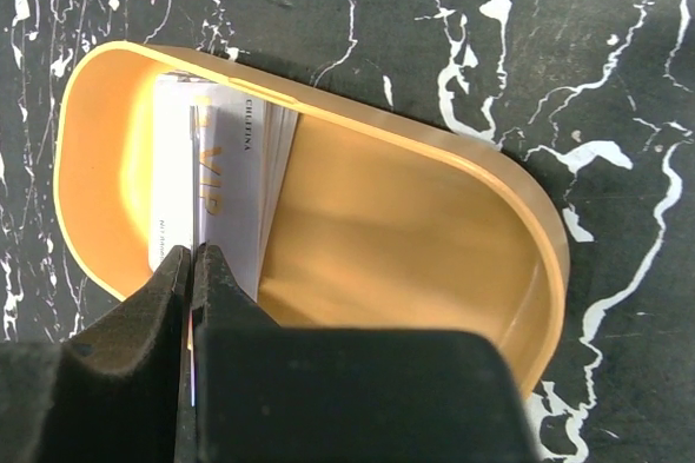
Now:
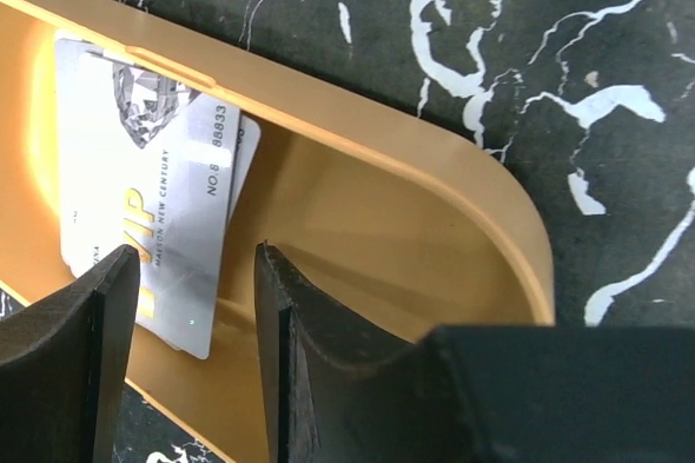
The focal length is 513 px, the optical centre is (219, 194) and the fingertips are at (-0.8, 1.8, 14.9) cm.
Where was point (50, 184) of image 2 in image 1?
[139, 202]
